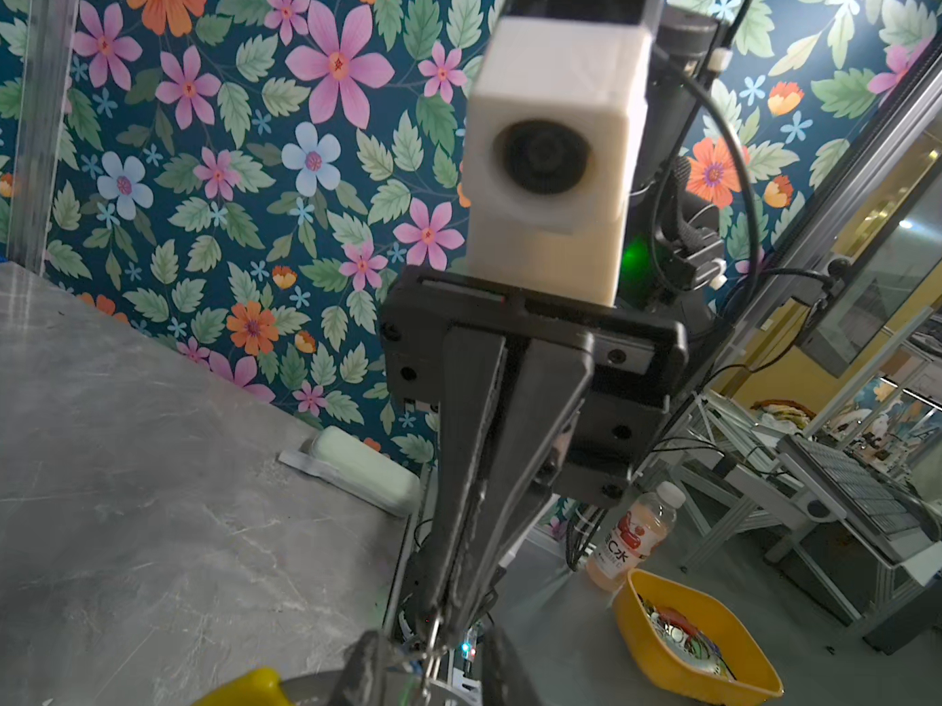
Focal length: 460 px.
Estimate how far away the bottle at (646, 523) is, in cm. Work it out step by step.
Real size: about 19.8 cm
Edge pixels: (595, 581), (678, 487)
Size in pixels = sqrt((678 - 595)^2 + (581 - 487)^2) = 125 px
Depth = focal length * real size / size in pixels = 460 * 19.8 / 125 = 72.9 cm
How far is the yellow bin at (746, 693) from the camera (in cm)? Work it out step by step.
Real size: about 26.0 cm
Edge pixels: (615, 615), (777, 676)
Size in pixels = sqrt((777 - 615)^2 + (676 - 615)^2) = 173 px
Depth = focal length * real size / size in pixels = 460 * 26.0 / 173 = 69.1 cm
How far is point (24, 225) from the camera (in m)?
0.71
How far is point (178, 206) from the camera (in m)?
0.70
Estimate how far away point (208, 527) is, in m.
0.50
